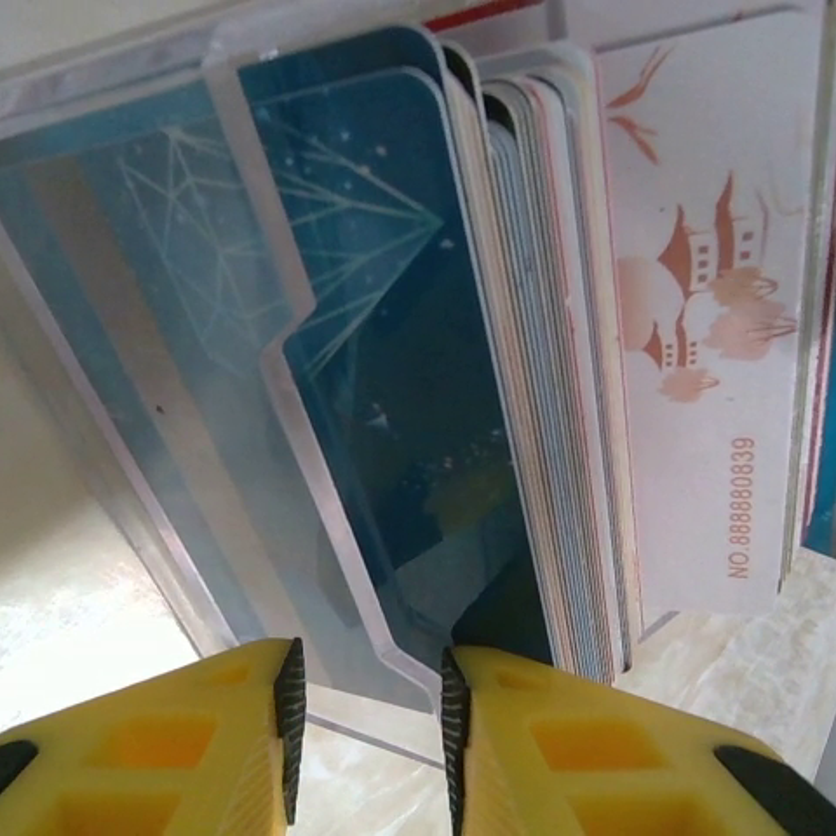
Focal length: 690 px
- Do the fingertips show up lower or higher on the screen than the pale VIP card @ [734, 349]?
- lower
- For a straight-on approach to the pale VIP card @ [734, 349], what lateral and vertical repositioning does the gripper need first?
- 5.2 centimetres to the right, then 3.9 centimetres up
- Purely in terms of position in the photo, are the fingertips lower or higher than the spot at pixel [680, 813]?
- higher
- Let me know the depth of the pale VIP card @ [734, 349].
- 9.8 centimetres
